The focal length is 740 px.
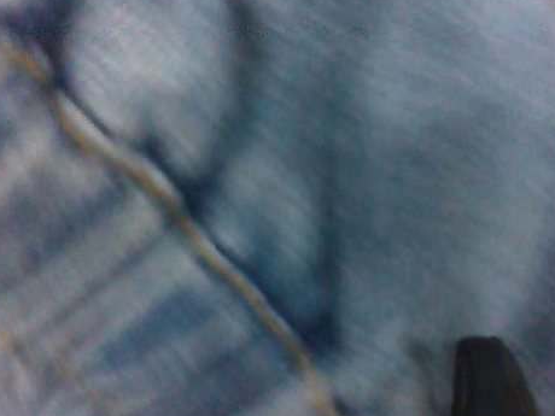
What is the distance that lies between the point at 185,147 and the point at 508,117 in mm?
55

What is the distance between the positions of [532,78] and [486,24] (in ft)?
0.041

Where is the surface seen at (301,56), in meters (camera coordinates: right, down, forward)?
(0.004, -0.025, 0.122)

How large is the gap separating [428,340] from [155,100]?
61 mm

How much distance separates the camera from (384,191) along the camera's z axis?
125mm

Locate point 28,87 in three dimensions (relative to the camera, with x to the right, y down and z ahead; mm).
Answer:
(-39, -19, 119)

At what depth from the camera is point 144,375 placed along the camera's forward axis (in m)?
0.126

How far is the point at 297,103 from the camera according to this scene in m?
0.125

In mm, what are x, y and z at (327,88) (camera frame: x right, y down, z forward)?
(8, -20, 124)

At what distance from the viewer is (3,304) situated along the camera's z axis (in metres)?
0.124

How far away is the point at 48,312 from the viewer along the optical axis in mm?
125

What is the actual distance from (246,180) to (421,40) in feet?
0.122

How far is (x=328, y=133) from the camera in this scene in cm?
12.5

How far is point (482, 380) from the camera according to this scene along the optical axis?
0.351 feet

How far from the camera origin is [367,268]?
0.414 ft

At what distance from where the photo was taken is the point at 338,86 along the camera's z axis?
0.405 feet

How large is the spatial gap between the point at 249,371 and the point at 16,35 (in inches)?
2.57
